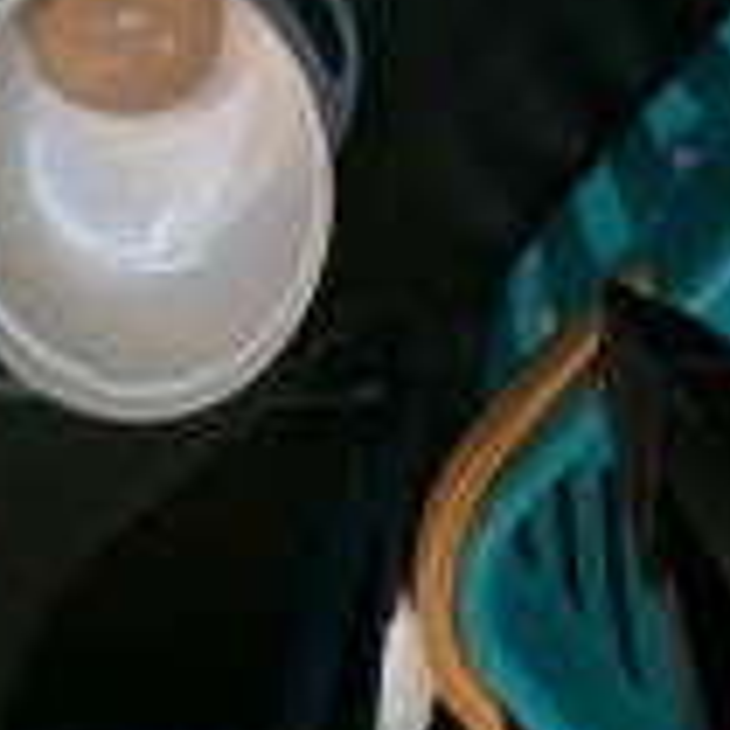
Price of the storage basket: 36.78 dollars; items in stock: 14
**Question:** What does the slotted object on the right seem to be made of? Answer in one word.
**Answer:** Plastic

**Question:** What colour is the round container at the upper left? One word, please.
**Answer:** White

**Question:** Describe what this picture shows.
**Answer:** A white bowl-like container with something light brown in it sits at the upper left, and a teal slotted object with an orange-brown edge is on the right, against a dark background.

**Question:** Length of the straight line joining pixel (538,378) and the white bowl at (142,191), in inches? No need to be exact.
**Answer:** 6

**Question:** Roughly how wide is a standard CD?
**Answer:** About 12 centimetres

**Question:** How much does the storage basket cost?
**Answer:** The storage basket costs 36.78 dollars.

